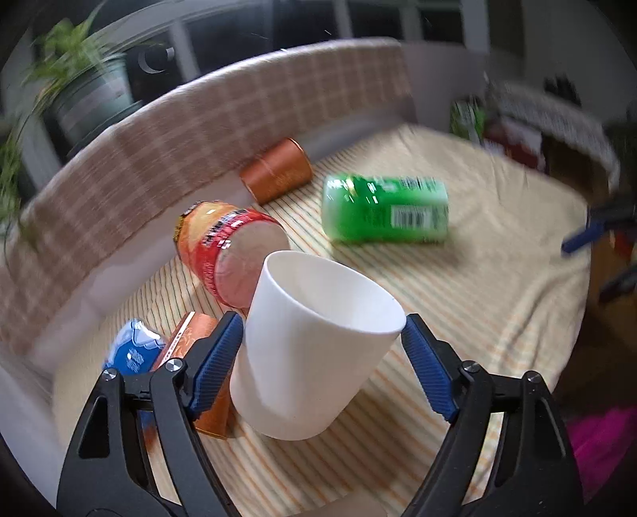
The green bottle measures 6.1 cm across.
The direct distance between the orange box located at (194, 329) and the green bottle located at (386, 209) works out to 18.0 cm.
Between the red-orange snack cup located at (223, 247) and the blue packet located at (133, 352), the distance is 11.4 cm.
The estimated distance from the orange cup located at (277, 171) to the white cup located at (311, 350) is 25.8 cm.
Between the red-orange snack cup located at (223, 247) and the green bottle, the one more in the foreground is the red-orange snack cup.
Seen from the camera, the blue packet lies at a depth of 13.8 cm.
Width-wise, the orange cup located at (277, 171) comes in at 8.6 cm.
